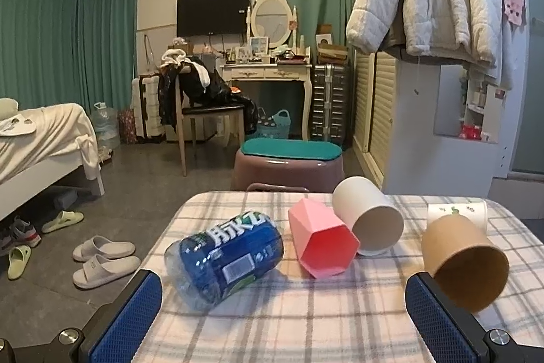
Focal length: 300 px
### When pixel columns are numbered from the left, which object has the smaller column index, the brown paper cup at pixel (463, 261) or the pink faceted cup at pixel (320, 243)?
the pink faceted cup

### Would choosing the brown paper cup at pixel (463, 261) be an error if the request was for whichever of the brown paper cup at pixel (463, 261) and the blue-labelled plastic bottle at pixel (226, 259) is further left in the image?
yes

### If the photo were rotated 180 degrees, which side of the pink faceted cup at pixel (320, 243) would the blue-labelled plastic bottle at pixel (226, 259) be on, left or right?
right

